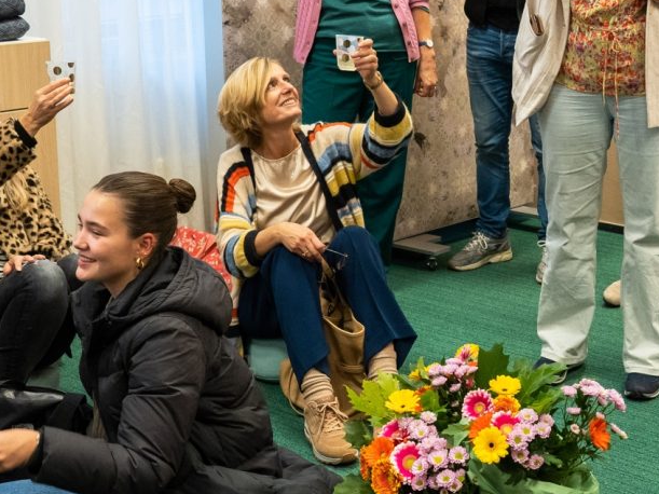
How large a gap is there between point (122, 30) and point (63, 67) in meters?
1.31

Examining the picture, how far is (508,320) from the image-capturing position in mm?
4286

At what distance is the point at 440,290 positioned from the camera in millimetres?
4661

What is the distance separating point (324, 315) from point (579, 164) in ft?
2.57

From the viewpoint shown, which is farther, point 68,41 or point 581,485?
point 68,41

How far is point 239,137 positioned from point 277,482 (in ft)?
3.66

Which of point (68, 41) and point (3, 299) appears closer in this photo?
point (3, 299)

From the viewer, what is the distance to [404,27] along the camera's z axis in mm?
4520

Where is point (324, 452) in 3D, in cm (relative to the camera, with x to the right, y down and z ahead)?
(-1, 49, 326)

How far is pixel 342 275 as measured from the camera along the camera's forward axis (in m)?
3.42

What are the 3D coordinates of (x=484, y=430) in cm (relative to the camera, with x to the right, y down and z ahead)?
(27, 32, 235)

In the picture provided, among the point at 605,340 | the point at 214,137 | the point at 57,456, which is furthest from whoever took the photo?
the point at 214,137

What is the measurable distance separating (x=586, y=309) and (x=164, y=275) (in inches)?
61.9

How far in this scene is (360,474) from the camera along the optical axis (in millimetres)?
2451

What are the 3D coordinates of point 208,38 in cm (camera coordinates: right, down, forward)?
(-42, -73, 476)

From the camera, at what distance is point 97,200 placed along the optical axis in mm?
2485

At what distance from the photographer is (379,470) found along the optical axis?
236 centimetres

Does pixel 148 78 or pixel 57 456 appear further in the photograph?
pixel 148 78

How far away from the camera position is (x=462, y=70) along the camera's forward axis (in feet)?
17.3

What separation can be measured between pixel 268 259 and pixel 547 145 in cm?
80

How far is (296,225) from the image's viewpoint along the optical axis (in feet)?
10.9

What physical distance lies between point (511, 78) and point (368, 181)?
25.3 inches

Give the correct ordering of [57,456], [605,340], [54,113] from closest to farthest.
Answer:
[57,456] → [54,113] → [605,340]
